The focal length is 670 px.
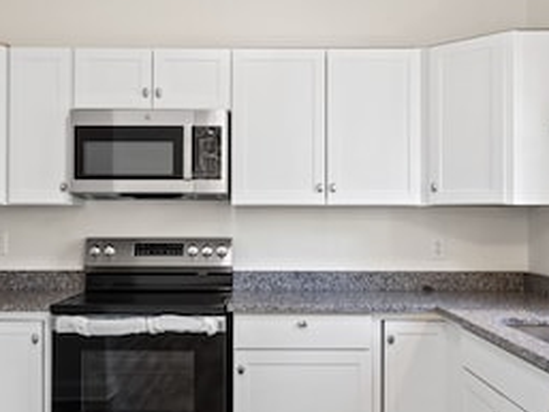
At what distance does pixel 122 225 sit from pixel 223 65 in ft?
3.19

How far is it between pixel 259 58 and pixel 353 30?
2.00 feet

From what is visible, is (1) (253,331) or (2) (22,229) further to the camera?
(2) (22,229)

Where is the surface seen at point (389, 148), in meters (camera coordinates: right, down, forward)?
(0.55, -0.27, 3.21)

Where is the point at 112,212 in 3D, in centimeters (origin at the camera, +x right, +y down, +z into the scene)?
(-84, 3, 344)

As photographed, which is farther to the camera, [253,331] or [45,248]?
[45,248]

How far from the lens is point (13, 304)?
9.72ft

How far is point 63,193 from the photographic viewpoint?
3185mm

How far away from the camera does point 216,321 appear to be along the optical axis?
281cm

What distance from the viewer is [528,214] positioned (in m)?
3.45

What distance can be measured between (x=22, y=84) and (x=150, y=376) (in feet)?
4.98

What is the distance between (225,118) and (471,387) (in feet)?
5.24

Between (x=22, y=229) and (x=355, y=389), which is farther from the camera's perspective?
(x=22, y=229)

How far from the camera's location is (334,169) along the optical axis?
10.5 feet

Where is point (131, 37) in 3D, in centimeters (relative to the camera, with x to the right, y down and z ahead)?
(-75, -88, 349)

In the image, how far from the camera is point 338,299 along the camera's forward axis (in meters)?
3.13

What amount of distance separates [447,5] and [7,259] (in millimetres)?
2645

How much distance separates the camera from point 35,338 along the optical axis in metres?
2.88

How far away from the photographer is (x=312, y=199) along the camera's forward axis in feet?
10.5

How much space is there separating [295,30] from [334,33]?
201 mm

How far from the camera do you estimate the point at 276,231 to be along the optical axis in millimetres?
3475
